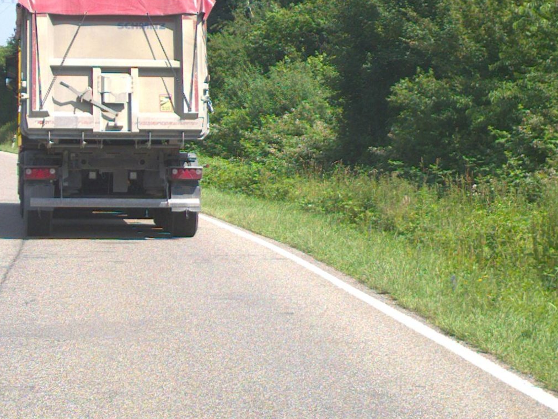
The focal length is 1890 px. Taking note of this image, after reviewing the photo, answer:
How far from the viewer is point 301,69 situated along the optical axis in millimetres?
62488

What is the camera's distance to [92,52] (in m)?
25.0

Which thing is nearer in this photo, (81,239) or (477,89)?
(81,239)

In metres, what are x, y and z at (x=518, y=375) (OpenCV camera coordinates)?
(1.53, 1.05, 12.25)

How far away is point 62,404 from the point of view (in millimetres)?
10574

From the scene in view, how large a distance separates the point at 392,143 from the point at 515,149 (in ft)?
18.8

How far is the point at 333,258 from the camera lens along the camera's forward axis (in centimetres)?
2244

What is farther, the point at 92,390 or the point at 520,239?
the point at 520,239

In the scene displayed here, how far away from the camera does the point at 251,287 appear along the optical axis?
18.4 meters

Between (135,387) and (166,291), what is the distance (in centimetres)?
657

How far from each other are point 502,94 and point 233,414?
26762 mm

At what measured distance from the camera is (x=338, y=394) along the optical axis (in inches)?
439

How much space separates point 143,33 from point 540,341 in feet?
41.6

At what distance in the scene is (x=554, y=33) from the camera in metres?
37.6

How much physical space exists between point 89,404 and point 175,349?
2.79 meters

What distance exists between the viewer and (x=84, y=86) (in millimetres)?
24749

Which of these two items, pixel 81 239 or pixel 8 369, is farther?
pixel 81 239

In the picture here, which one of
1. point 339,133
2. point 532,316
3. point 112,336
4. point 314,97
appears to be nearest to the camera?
point 112,336

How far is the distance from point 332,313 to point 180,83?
9.48 meters

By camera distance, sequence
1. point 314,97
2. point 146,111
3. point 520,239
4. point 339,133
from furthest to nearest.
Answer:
point 314,97 > point 339,133 > point 146,111 > point 520,239

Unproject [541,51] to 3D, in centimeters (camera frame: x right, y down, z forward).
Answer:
(494, -297, 3583)

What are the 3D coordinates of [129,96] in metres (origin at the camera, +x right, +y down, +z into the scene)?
(-1.96, -1.48, 24.76)

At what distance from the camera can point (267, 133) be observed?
199 ft
